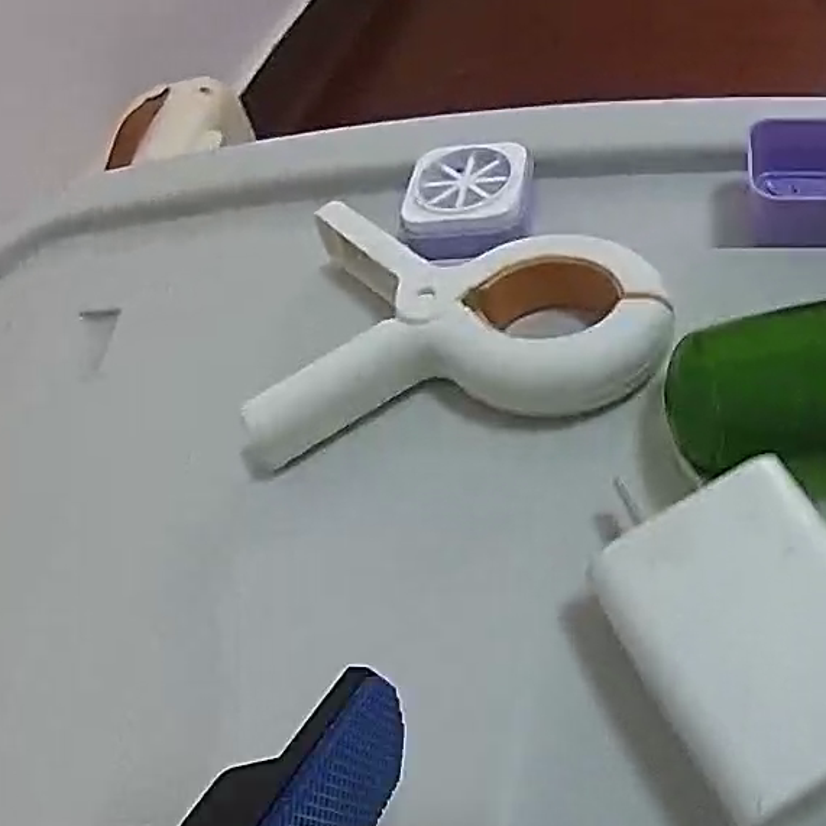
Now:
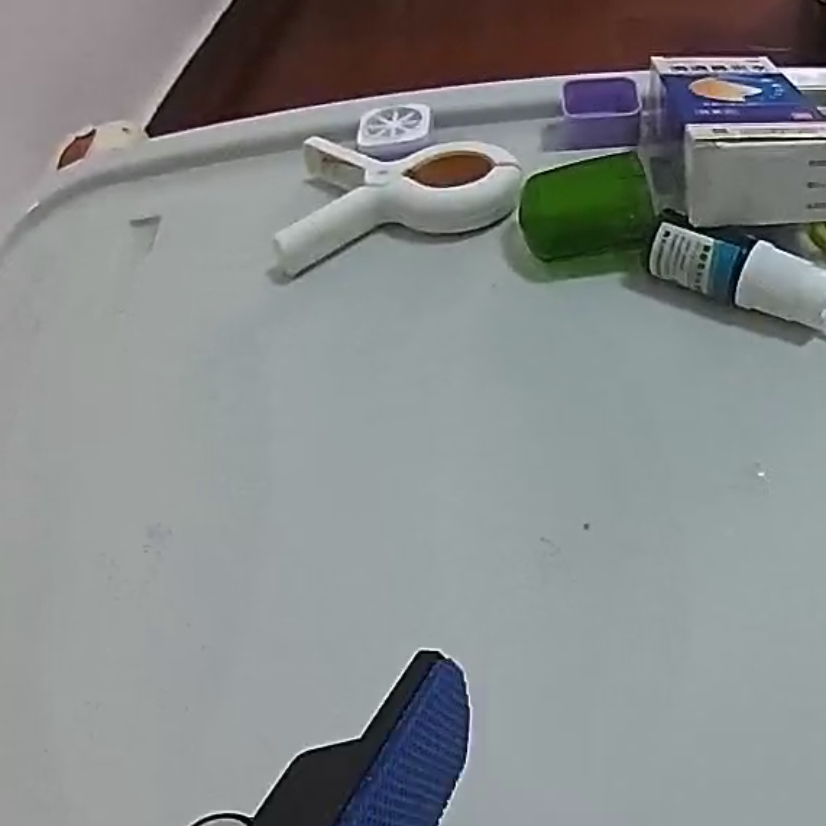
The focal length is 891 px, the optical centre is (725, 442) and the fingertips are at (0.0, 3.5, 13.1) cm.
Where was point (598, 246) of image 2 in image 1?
[796, 447]
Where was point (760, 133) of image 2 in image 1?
out of view
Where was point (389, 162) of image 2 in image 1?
[445, 267]
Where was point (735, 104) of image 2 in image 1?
out of view
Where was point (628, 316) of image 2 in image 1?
out of view
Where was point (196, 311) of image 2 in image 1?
[155, 492]
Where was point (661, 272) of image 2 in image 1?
out of view
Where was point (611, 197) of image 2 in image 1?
out of view
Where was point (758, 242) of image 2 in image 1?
out of view
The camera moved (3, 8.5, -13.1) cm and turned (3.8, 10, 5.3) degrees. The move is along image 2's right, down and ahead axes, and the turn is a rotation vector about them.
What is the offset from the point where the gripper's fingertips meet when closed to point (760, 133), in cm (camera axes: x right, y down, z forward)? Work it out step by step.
In image 1: out of view, so can't triangulate
Estimated depth ≈ 26.8 cm
Right of the camera ≈ 1.1 cm
Down from the camera ≈ -9.7 cm
From the fingertips = (right, down, depth) − fingertips = (1.1, -9.7, 26.8) − (0.0, 3.5, 13.1) = (1.1, -13.2, 13.7) cm
Would closing now pinch that exact spot? no
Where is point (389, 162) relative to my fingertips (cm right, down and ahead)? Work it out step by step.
In image 1: (445, 267)
Lens distortion: too large to triangulate
Estimated depth ≈ 30.3 cm
Right of the camera ≈ -12.5 cm
Down from the camera ≈ -10.4 cm
From the fingertips = (right, down, depth) − fingertips = (-12.5, -10.4, 30.3) − (0.0, 3.5, 13.1) = (-12.5, -13.9, 17.2) cm
Would closing now pinch that exact spot? no
